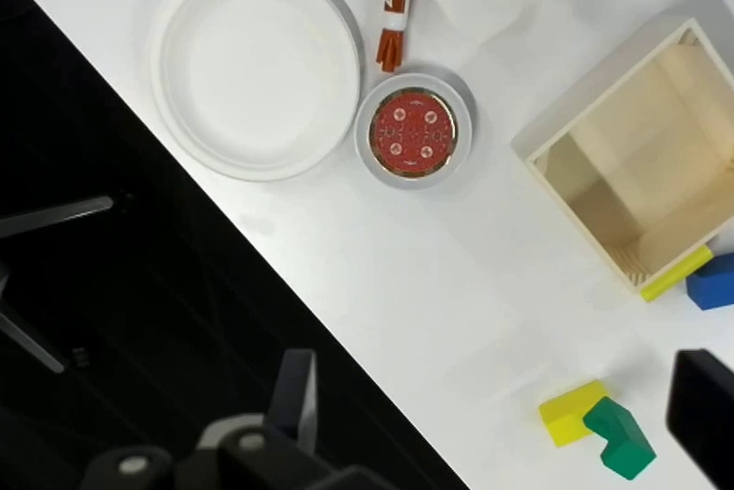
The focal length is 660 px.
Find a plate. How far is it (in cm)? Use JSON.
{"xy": [256, 69], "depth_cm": 48.1}
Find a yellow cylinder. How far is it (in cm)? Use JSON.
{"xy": [678, 273], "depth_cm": 51.2}
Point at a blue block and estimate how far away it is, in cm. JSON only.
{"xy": [733, 278], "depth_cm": 50.8}
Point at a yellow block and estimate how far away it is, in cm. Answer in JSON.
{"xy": [567, 410], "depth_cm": 57.0}
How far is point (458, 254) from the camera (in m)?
0.536
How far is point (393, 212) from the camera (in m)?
0.523
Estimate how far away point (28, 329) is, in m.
1.259
